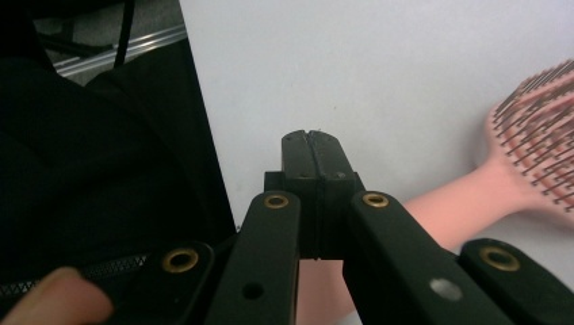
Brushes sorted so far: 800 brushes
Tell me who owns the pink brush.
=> Can't tell from the photo
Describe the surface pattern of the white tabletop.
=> Plain, with no pattern
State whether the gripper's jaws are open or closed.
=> Closed
Please give distance of the point at <233, 203> from the hairbrush at pixel <542, 136>. Reply in plain English.
=> Measured in 3D, the distance from the point at <233, 203> to the hairbrush at pixel <542, 136> is 146 millimeters.
Give the depth of the point at <267, 214> relative to the camera. Reply in plain English.
=> The estimated depth of the point at <267, 214> from the camera is 71 millimeters.
The point at <282, 98> is further than the hairbrush at pixel <542, 136> by how much? Reply in plain English.
=> Subtracting the depth of the hairbrush at pixel <542, 136> from that of the point at <282, 98> gives 40 millimeters.
At what distance from the camera does the point at <261, 137> appear? Reply in plain English.
=> The picture puts the point at <261, 137> at a depth of 162 millimeters.
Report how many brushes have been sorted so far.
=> So far, 800 brushes have been sorted.
